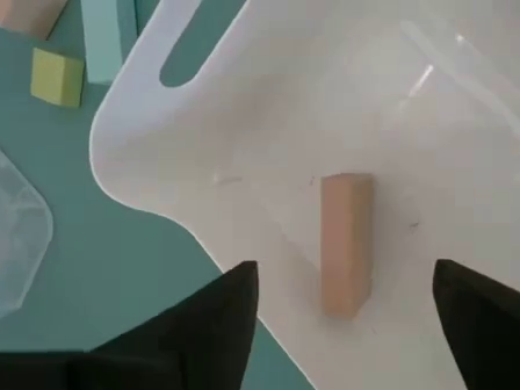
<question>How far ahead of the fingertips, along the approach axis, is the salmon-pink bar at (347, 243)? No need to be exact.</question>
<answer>4 cm</answer>
